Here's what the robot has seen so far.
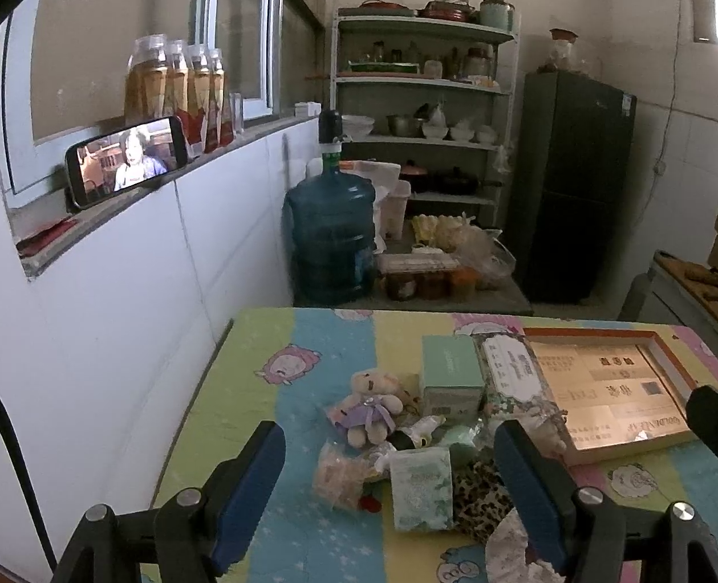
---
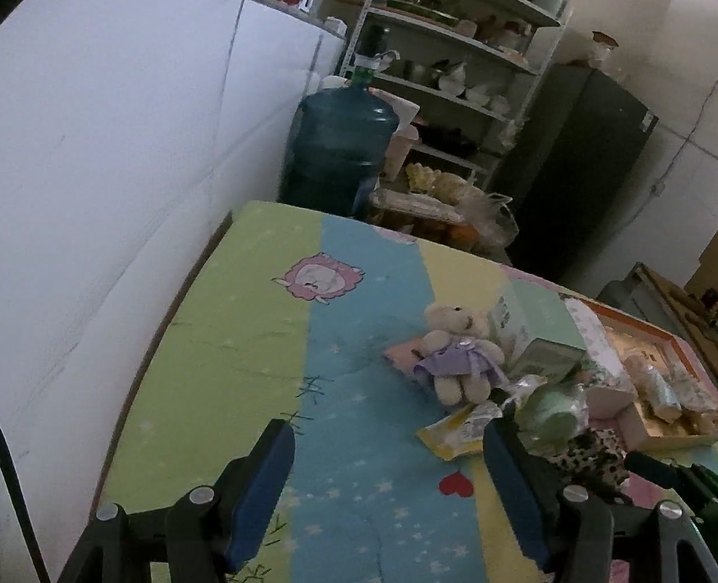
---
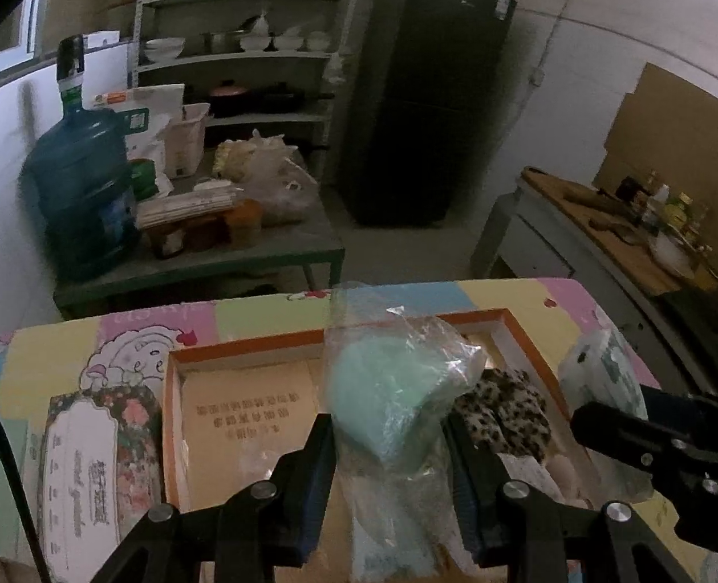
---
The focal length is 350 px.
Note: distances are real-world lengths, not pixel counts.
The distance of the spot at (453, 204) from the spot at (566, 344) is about 75.3 inches.
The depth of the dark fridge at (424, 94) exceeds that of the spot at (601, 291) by 28.8 inches.
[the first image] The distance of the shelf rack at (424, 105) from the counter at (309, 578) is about 88.8 inches.
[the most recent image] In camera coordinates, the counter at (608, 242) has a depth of 29.0 inches.
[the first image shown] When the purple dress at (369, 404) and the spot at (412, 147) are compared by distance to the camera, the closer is the purple dress at (369, 404).
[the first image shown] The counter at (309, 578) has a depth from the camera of 9.0 inches.
